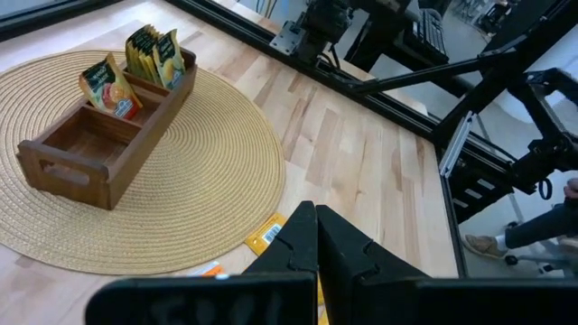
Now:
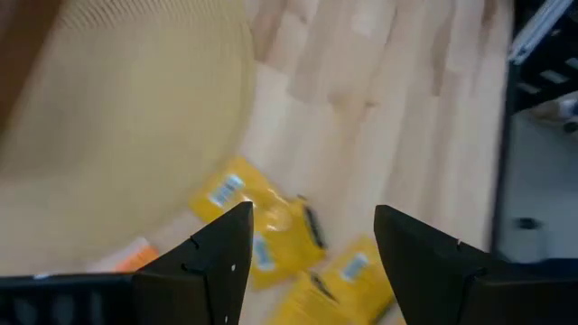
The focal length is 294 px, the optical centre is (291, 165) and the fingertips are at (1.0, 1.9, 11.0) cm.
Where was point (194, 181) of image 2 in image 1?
[249, 226]
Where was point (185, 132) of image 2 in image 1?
[243, 195]
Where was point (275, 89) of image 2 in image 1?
[298, 176]
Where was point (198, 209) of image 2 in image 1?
[251, 244]
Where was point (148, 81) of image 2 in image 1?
[220, 164]
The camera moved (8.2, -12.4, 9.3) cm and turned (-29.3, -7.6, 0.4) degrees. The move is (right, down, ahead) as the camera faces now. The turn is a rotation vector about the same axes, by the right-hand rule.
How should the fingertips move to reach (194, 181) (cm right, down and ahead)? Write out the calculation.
Match in image 1: (249, 226)
Lens distortion: small
Corrected for the turn = (249, 226) rotated by (29.3, 7.6, -0.4) degrees = (288, 72)
Shift in y = 72 - 181 = -109 px
Pixels from centre = 72 - 165 = -93 px
Depth = (focal length * move down - pixels from centre * move ahead) / shift = (294 * (-12.4) - (-93) * 9.3) / (-109) = (-3645.6 - (-864.9)) / (-109) = -2780.7 / (-109) = 25.5 cm
Right of the camera = (x - centre x) * depth / focal length = (194 - 291) * 25.5 / 294 = -8.4 cm
Down from the camera = (y - centre y) * depth / focal length = (181 - 165) * 25.5 / 294 = 1.4 cm
From the fingertips = (right, down, depth) - fingertips = (-8.4, 1.4, 25.5) - (1.0, 1.9, 11.0) = (-9.4, -0.5, 14.5) cm
Between the fingers? no
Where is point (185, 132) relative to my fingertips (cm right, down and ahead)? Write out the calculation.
Match in image 1: (243, 195)
Lens distortion: small
Corrected for the turn = (243, 195) rotated by (29.3, 7.6, -0.4) degrees = (281, 38)
Shift in x = 281 - 185 = 96 px
Pixels from centre = 281 - 291 = -10 px
Depth = (focal length * move right - pixels from centre * move ahead) / shift = (294 * 8.2 - (-10) * 9.3) / 96 = (2410.8 - (-93)) / 96 = 2503.8 / 96 = 26.1 cm
Right of the camera = (x - centre x) * depth / focal length = (185 - 291) * 26.1 / 294 = -9.4 cm
Down from the camera = (y - centre y) * depth / focal length = (132 - 165) * 26.1 / 294 = -2.9 cm
From the fingertips = (right, down, depth) - fingertips = (-9.4, -2.9, 26.1) - (1.0, 1.9, 11.0) = (-10.4, -4.8, 15.1) cm
Between the fingers? no
